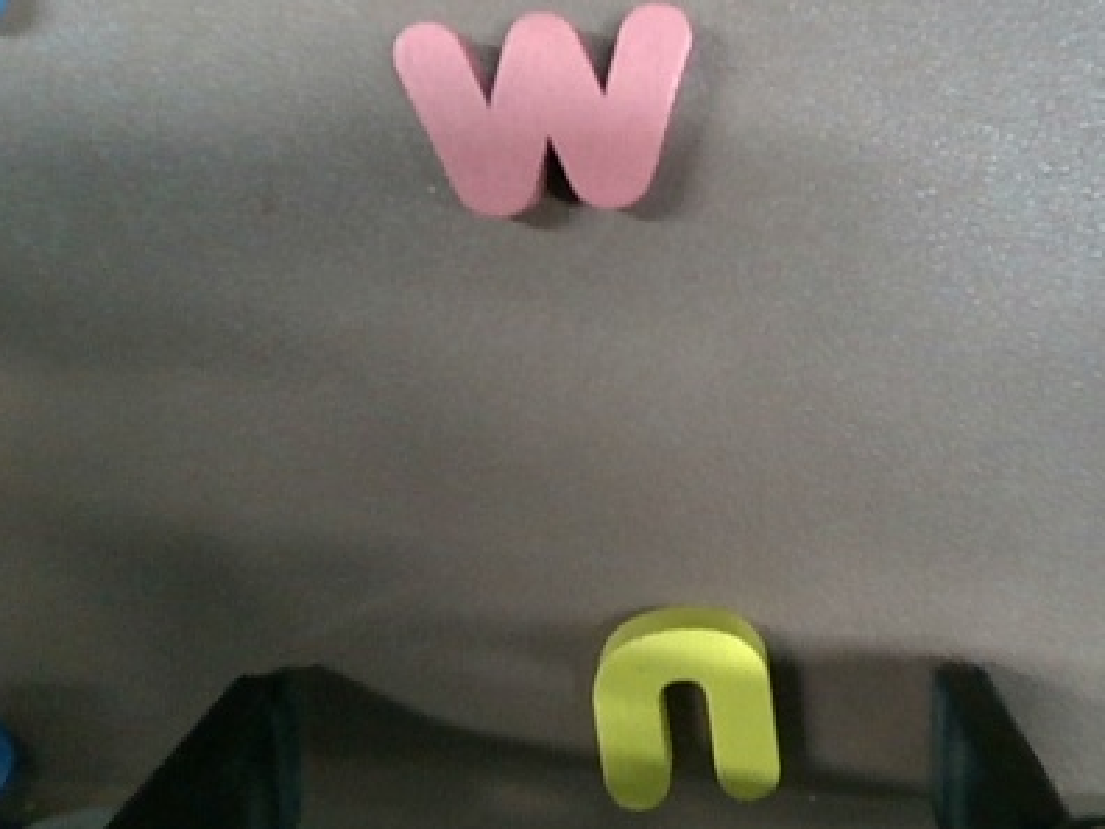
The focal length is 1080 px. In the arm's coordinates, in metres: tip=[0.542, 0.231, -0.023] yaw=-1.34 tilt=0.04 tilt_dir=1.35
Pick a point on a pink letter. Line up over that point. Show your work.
Pink letter: at (548, 101)
Going straight down, the gripper lands at: (615, 687)
Gap right in the image ≈ -0.004 m
Gap up in the image ≈ 0.086 m
Image right, in the arm's axes = (cos(yaw), sin(yaw)) = (cos(-1.34), sin(-1.34)) = (0.229, -0.973)
Image up, in the arm's axes = (-sin(yaw), cos(yaw)) = (0.973, 0.229)
Move = gap right · image right + gap up · image up = -0.004 · (0.229, -0.973) + 0.086 · (0.973, 0.229) = (0.083, 0.024) m
New position = tip + move = (0.542, 0.231) + (0.083, 0.024) = (0.625, 0.255) m
Length of the move = √(0.083² + 0.024²) = 0.086 m
Lined up to begin with (within 0.02 m)? 0.086 ≥ 0.02, so no
